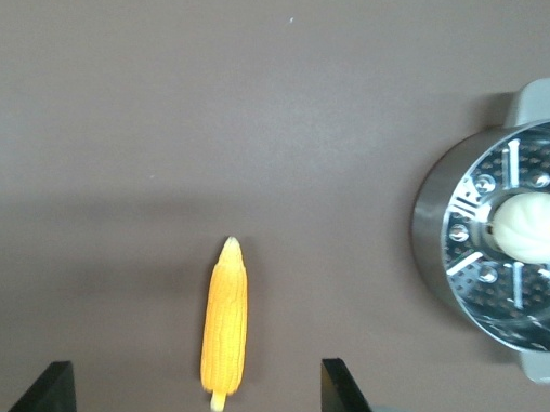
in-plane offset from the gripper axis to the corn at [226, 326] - 1 inch right, then 4 inches down
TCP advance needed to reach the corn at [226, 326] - 11 inches
